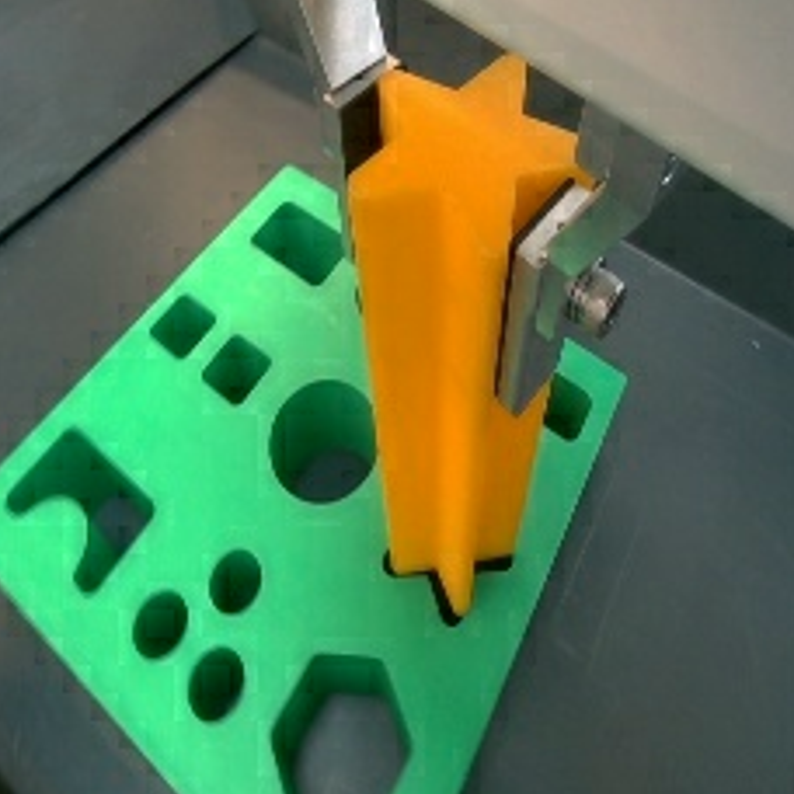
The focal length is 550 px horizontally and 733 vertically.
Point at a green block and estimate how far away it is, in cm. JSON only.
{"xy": [172, 531], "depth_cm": 23.8}
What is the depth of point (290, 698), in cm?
21.1
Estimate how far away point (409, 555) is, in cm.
20.5
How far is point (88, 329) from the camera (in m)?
0.351
